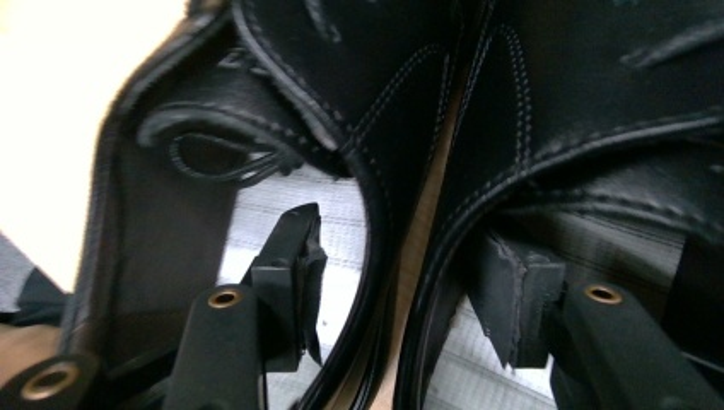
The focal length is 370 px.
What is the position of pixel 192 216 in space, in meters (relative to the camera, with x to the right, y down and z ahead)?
(-0.061, 0.004, 0.133)

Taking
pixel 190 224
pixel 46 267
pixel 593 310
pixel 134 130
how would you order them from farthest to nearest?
pixel 46 267 > pixel 190 224 > pixel 134 130 > pixel 593 310

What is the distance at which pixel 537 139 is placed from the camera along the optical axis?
0.210ft

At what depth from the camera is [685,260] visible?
0.405 feet

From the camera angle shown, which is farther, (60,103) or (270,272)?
(60,103)

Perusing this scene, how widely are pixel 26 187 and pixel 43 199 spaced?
0.051 feet

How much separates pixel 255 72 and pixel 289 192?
0.258ft

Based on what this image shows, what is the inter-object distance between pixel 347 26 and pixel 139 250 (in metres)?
0.090

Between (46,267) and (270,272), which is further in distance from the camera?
(46,267)

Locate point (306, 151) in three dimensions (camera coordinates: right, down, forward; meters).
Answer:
(-0.011, -0.011, 0.073)

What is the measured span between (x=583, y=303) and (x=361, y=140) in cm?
5.0

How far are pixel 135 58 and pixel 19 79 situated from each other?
8.5cm

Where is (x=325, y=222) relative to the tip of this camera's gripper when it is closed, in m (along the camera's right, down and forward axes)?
(-0.023, 0.001, 0.034)

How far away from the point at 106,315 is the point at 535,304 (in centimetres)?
11.0

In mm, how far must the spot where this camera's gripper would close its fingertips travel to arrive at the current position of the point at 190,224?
73

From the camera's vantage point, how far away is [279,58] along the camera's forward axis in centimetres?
6.9

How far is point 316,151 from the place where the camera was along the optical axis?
7.4 cm

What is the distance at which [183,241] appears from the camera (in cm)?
13.1

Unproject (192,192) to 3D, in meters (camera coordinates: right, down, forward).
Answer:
(-0.059, -0.004, 0.130)

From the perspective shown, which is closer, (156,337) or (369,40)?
(369,40)

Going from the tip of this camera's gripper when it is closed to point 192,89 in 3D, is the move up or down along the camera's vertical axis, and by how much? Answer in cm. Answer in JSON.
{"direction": "up", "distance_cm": 3.0}

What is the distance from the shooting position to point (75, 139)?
8.25 inches

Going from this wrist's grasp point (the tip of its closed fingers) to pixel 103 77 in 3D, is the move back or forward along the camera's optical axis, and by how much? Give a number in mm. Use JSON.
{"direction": "forward", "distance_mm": 97}

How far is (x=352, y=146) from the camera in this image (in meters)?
0.074

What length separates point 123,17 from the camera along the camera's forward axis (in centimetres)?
21.1

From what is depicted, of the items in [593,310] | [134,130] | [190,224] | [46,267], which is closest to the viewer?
[593,310]

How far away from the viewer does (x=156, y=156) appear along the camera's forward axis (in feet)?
0.354
